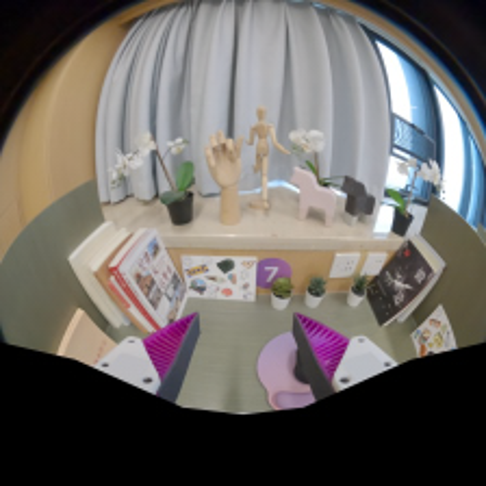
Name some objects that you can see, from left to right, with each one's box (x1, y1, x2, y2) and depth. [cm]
1. book: [67, 221, 128, 328]; 37.0 cm
2. book: [89, 230, 154, 334]; 33.6 cm
3. book: [108, 228, 187, 328]; 40.1 cm
4. potted white orchid: [111, 132, 193, 226]; 48.7 cm
5. sticker sheet: [182, 256, 258, 302]; 54.1 cm
6. wooden hand model: [204, 130, 243, 226]; 43.6 cm
7. wooden mannequin figure: [247, 106, 291, 210]; 47.7 cm
8. small potted succulent: [271, 278, 293, 310]; 50.4 cm
9. potted white orchid: [289, 128, 338, 187]; 48.0 cm
10. pink horse figurine: [291, 167, 336, 226]; 49.9 cm
11. small potted succulent: [304, 278, 325, 308]; 50.7 cm
12. white wall socket: [330, 252, 360, 278]; 50.4 cm
13. small potted succulent: [347, 273, 371, 306]; 51.2 cm
14. white wall socket: [360, 252, 386, 276]; 49.9 cm

